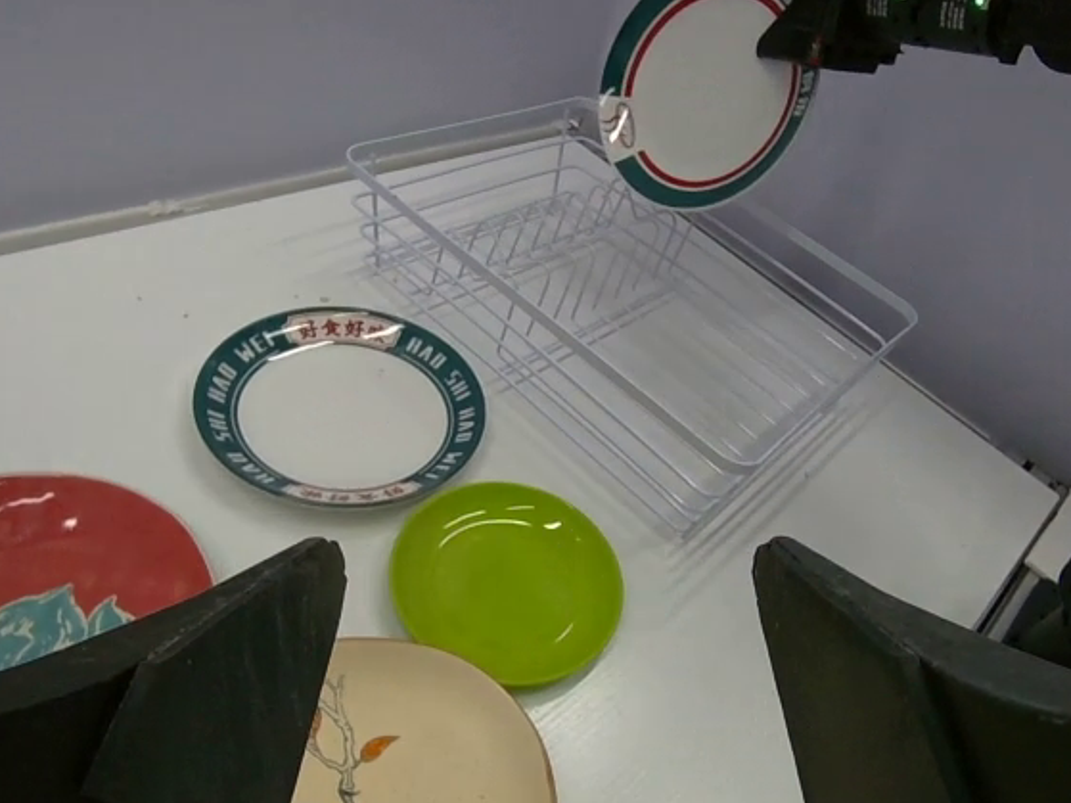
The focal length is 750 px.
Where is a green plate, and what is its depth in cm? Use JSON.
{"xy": [506, 581], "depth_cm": 48.9}
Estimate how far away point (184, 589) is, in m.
0.418
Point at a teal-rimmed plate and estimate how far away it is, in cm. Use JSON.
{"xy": [345, 409], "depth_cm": 55.0}
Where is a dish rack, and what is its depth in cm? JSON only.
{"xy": [681, 342], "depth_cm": 72.0}
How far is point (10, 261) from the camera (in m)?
0.567
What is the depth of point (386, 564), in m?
0.479
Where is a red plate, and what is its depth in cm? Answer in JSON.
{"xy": [68, 556], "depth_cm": 41.8}
